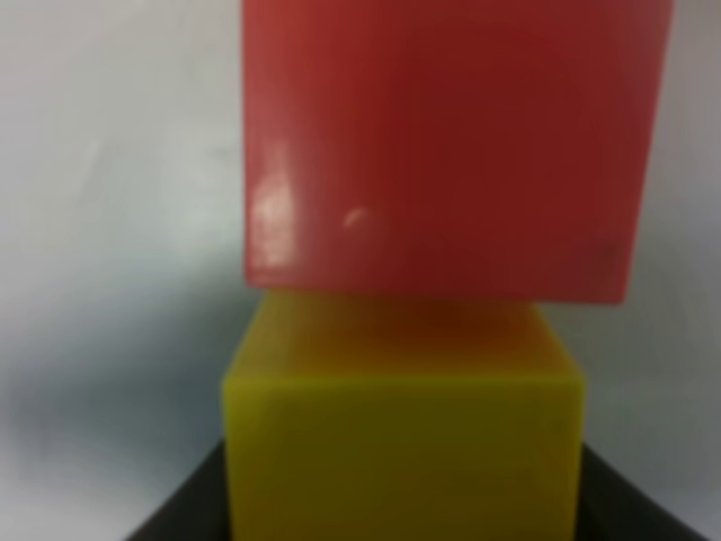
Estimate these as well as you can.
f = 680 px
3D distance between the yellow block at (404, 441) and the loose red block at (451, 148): 3.4 centimetres.
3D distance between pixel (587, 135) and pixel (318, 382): 3.9 centimetres.
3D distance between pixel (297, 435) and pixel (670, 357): 7.2 centimetres.
